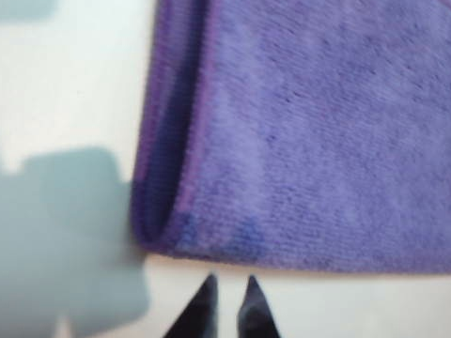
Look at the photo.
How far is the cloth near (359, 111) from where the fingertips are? 11.7 cm
